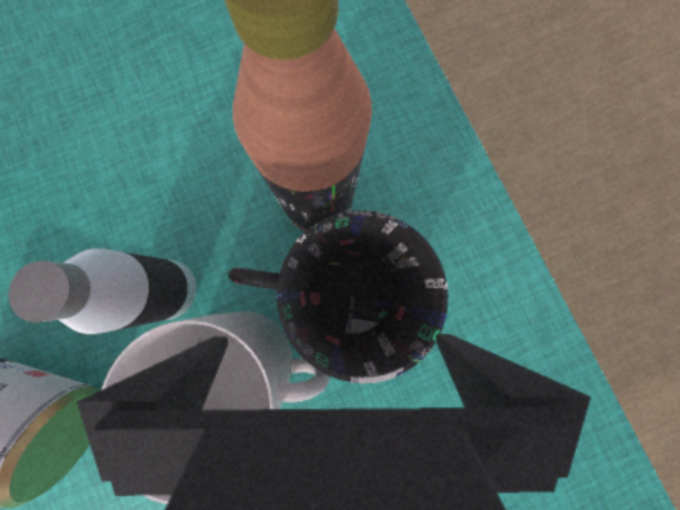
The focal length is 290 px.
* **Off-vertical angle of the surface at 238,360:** 90 deg
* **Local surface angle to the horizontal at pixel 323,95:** 65 deg
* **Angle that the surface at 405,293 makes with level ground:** 84 deg
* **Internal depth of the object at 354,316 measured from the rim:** 9.6 centimetres
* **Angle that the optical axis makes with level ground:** 83 deg
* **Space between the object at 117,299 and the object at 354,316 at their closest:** 5.0 centimetres
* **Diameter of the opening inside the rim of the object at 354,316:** 8.5 centimetres
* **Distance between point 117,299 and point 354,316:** 16.6 centimetres
